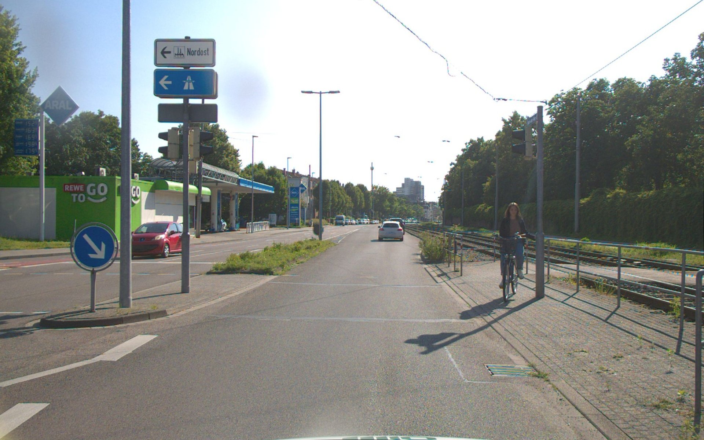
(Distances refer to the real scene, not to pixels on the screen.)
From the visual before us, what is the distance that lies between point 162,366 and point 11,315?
469 centimetres

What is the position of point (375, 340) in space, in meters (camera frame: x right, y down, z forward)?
(0.22, 1.48, 7.42)

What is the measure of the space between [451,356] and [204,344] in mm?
2945

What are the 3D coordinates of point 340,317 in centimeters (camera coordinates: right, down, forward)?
(-27, 150, 922)

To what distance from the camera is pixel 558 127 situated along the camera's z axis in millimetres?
60127

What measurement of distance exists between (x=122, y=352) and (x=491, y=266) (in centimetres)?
1315

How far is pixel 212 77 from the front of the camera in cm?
1147

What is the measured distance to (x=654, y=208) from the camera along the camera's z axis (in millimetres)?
33462

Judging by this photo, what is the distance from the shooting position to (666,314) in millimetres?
9014

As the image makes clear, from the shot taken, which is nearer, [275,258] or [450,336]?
[450,336]

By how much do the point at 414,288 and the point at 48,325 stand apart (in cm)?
755

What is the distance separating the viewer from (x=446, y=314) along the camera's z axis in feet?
31.5

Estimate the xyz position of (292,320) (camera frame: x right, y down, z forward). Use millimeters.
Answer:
(-983, 1491, 8917)

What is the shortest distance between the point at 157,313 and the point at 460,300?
5432 mm

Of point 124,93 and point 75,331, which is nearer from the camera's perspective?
point 75,331

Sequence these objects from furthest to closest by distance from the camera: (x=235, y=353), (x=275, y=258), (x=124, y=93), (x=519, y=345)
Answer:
(x=275, y=258) → (x=124, y=93) → (x=519, y=345) → (x=235, y=353)

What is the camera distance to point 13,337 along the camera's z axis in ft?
23.8

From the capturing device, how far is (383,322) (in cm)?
868

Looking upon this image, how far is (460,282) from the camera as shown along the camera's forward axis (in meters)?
14.0

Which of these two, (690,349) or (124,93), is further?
(124,93)

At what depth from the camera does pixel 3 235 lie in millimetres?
35331

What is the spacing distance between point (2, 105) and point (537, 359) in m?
52.1

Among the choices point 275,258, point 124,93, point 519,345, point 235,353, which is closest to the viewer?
point 235,353
